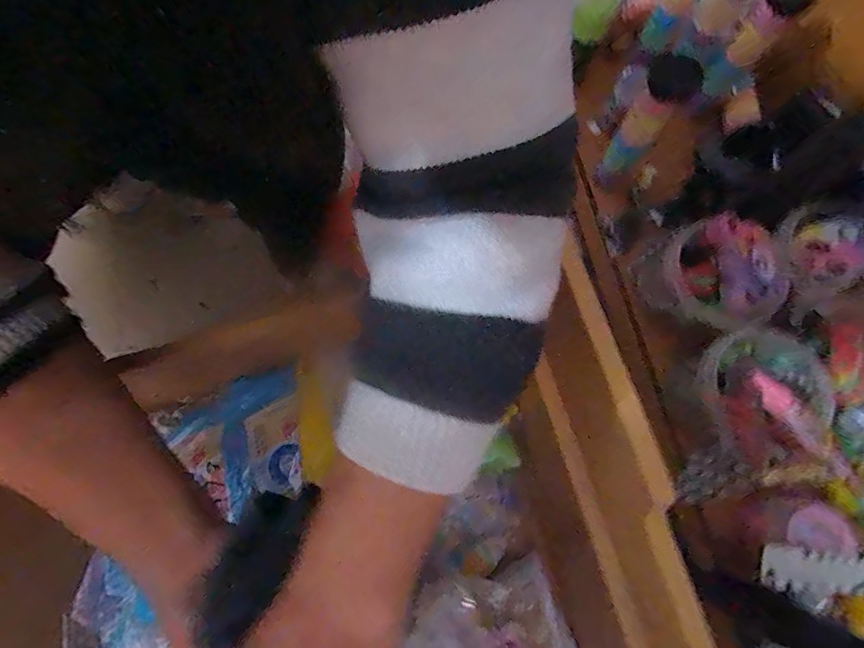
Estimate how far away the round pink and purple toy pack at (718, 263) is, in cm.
44.7
